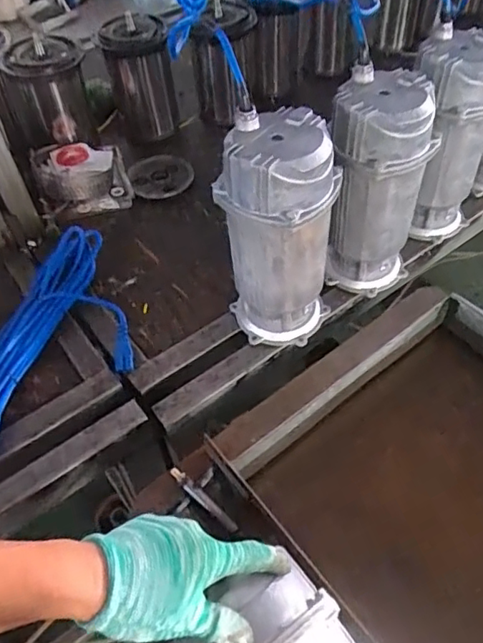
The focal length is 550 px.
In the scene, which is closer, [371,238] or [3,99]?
[371,238]

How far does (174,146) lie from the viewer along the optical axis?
1.197m

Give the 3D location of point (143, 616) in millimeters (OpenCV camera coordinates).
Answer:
(-68, 207, 400)

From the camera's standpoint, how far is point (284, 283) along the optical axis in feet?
2.205

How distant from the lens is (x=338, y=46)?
1202mm

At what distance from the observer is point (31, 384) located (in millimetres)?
746

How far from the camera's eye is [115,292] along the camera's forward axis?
87.0cm

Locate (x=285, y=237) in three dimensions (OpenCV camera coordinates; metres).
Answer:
(0.050, -0.094, 0.604)

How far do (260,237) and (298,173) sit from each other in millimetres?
100

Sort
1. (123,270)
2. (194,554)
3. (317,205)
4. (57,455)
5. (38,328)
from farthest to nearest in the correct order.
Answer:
(123,270) > (38,328) > (57,455) > (317,205) > (194,554)

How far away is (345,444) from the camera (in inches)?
31.60

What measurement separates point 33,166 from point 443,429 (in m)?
0.799

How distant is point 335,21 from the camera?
3.767ft

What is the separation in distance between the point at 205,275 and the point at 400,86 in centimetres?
41.1

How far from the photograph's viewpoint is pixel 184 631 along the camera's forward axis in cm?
42.1

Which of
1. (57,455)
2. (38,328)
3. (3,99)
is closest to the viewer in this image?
(57,455)

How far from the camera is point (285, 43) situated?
1.112 meters

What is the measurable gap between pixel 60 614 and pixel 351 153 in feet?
1.768

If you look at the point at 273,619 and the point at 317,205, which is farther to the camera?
the point at 317,205

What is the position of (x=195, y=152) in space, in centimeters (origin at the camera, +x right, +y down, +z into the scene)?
(-10.2, -37.9, 121.3)

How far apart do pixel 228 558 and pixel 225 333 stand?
0.384m

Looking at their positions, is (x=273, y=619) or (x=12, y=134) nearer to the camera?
(x=273, y=619)

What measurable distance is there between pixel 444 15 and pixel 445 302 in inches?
15.93
